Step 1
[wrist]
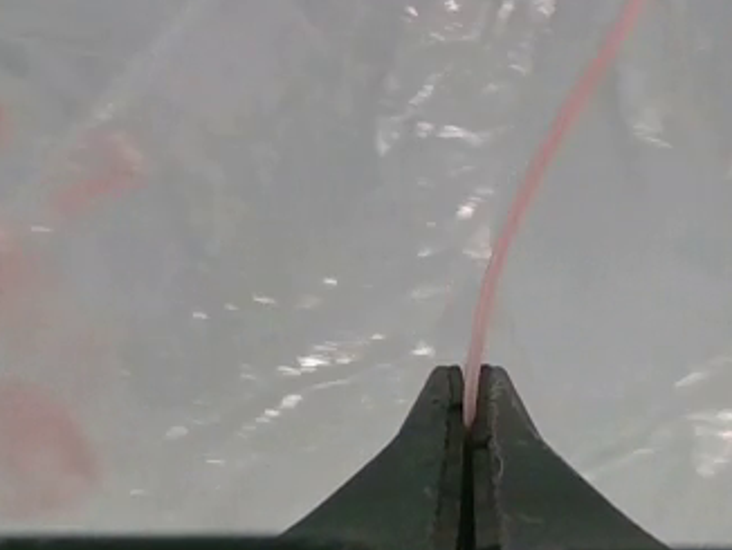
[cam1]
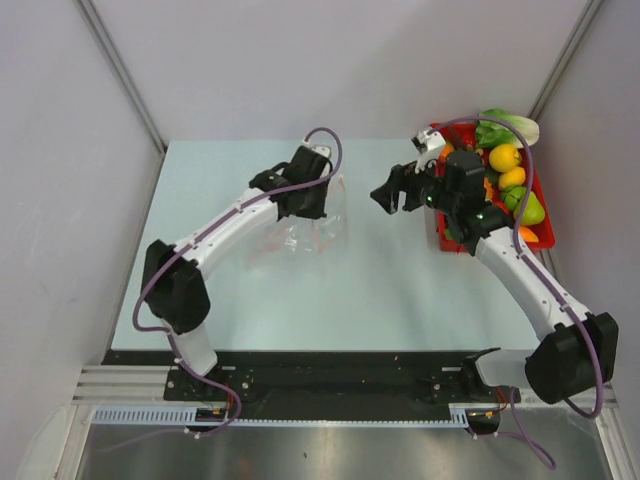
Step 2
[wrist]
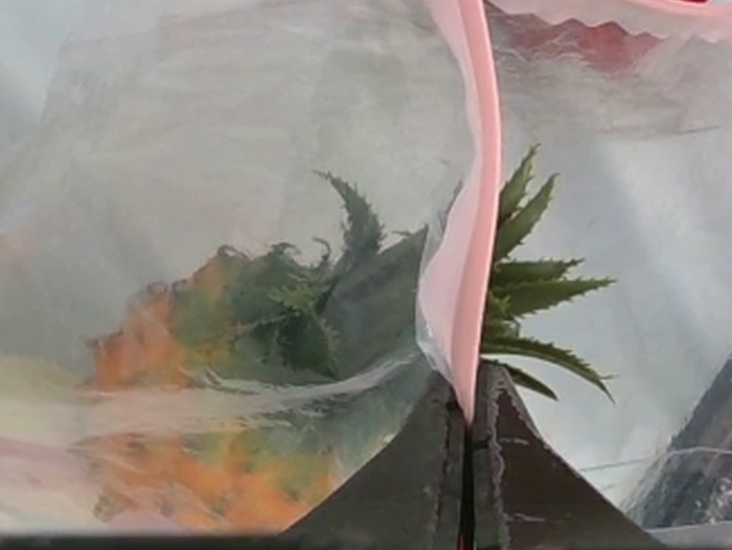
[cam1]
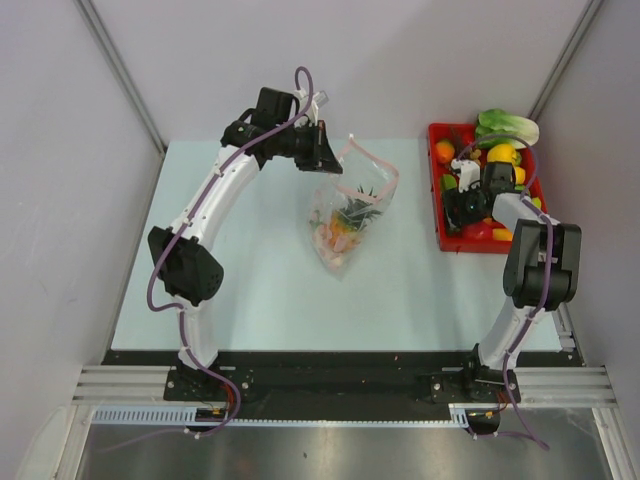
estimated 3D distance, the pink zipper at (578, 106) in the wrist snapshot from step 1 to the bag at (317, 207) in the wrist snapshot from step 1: 0.09 meters
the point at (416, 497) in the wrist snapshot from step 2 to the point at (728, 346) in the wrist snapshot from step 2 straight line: 0.57 meters
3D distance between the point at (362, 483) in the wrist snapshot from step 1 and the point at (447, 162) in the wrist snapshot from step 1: 0.21 meters
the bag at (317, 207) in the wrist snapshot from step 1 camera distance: 0.30 meters
